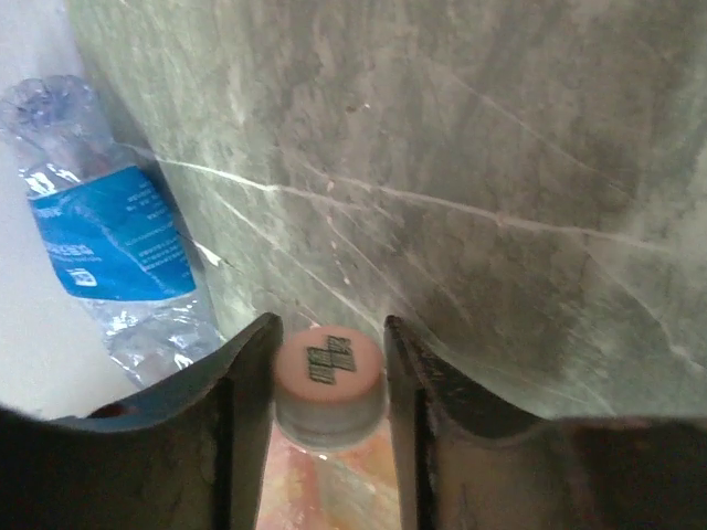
Range to pixel (344, 499)? Answer: It's 24.2 cm away.
in the picture how much farther away pixel (28, 25) is than pixel (426, 356) Answer: It's 10.8 cm deeper.
How far is pixel (510, 189) from me, looking through this camera? Answer: 10.4 cm or so.
